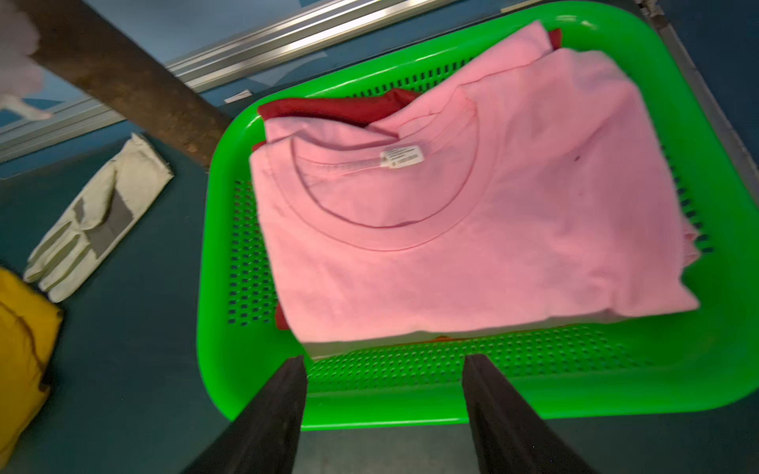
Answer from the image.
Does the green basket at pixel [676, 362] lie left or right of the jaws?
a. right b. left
a
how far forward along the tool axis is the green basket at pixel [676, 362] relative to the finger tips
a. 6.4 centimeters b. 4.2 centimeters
b
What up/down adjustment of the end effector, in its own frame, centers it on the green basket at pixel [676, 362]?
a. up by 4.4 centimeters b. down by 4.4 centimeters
b
